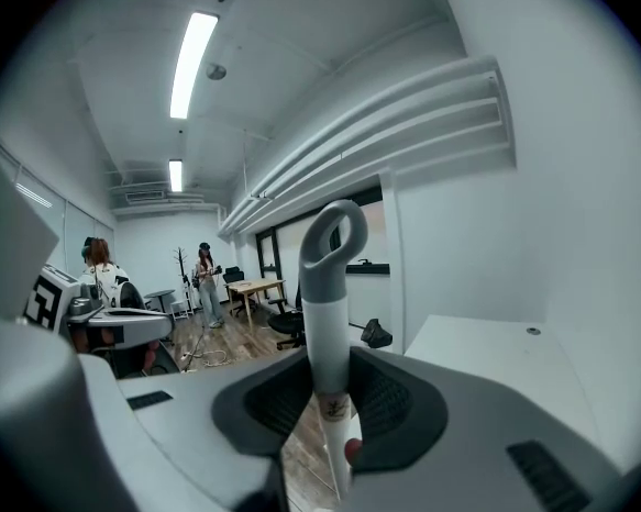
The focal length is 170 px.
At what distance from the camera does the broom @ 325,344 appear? 0.08 meters
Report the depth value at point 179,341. 2.24 meters
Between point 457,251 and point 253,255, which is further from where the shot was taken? point 253,255
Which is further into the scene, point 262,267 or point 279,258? point 262,267
